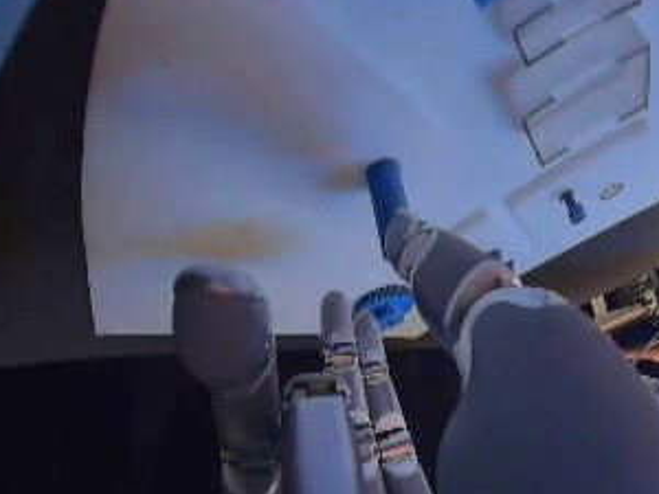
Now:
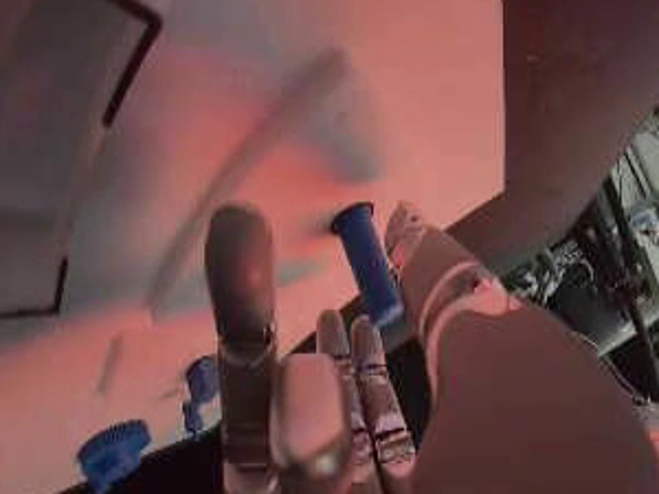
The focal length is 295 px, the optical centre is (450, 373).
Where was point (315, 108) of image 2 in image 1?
[627, 137]
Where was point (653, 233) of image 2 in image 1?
out of view
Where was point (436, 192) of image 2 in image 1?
[640, 189]
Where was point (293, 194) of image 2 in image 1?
[600, 169]
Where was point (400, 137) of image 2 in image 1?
[643, 157]
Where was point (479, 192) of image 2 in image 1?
[657, 195]
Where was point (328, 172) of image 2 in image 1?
[615, 164]
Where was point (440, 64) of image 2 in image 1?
out of view
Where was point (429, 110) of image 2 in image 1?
[657, 147]
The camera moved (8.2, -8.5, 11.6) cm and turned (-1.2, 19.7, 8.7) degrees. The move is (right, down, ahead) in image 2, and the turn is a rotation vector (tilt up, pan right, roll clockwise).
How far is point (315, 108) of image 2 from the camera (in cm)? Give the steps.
Match in image 1: (627, 137)
Lens distortion: too large to triangulate
Estimated depth ≈ 6.8 cm
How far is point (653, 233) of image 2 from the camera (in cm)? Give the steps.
Match in image 1: out of view, so can't triangulate
Estimated depth ≈ 118.0 cm
